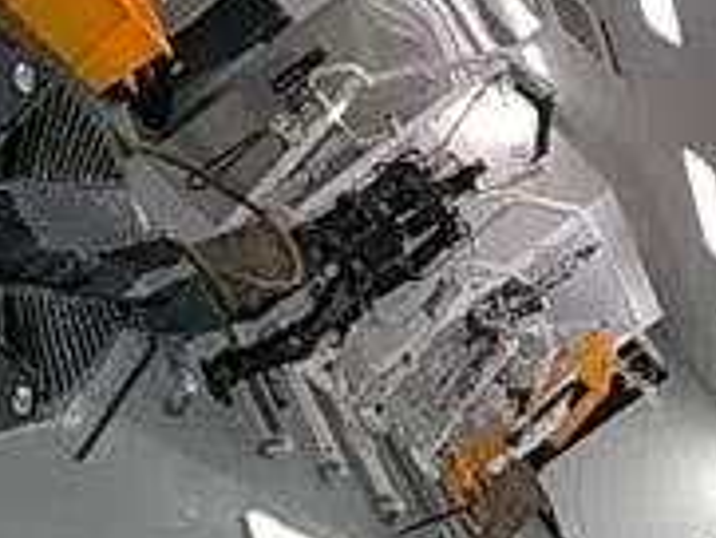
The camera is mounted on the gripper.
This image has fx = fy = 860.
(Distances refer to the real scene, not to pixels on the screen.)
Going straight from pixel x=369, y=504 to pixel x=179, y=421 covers 1609mm.
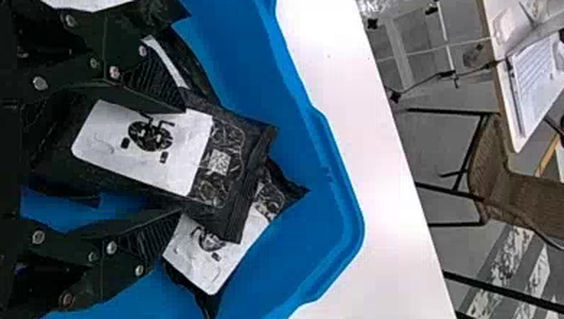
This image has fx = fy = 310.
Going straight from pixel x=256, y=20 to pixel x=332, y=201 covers 149mm.
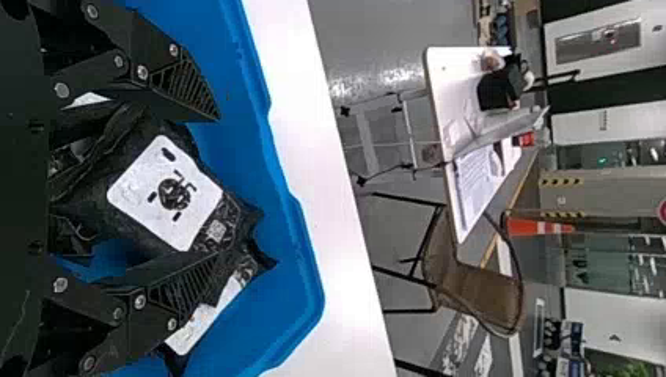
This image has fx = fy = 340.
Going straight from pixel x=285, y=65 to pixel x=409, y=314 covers 2292mm.
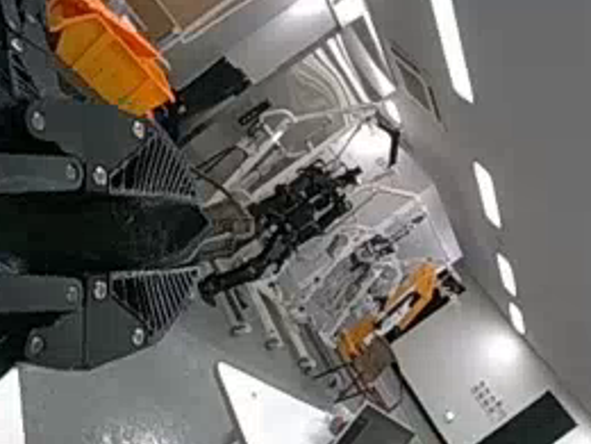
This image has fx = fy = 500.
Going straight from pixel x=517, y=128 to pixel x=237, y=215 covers 2884mm.
